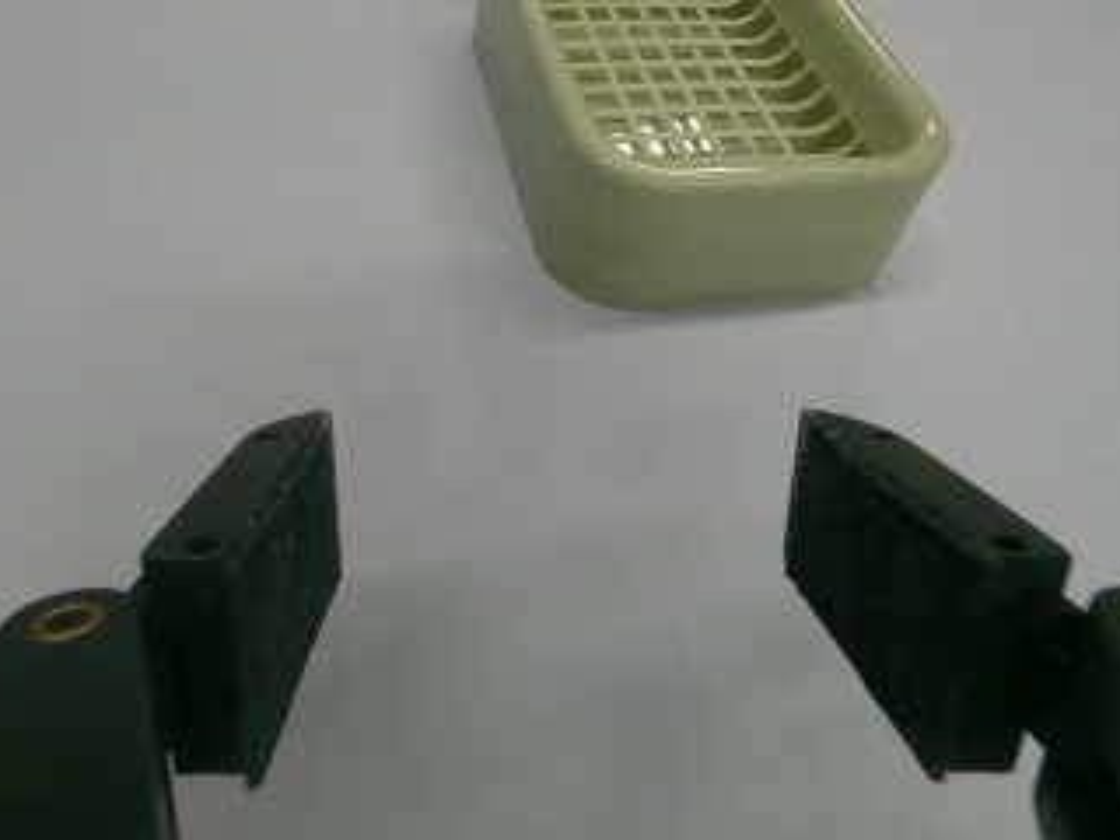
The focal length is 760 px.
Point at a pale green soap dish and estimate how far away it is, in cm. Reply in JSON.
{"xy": [726, 138], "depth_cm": 17.7}
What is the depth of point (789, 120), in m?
0.18
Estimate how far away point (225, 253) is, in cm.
16.5
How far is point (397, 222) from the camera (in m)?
0.17
